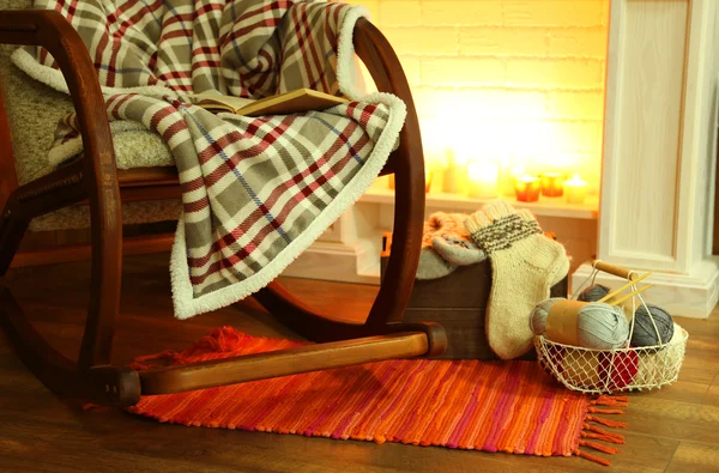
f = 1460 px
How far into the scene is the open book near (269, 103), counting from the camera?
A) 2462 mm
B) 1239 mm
A
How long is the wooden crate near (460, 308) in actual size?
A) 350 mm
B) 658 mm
A
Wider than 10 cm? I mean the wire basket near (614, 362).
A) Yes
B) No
A
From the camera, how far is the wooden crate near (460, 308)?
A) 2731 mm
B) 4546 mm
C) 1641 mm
A
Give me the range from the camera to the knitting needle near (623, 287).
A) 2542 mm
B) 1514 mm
A
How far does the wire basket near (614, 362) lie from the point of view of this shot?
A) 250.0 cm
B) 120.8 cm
A
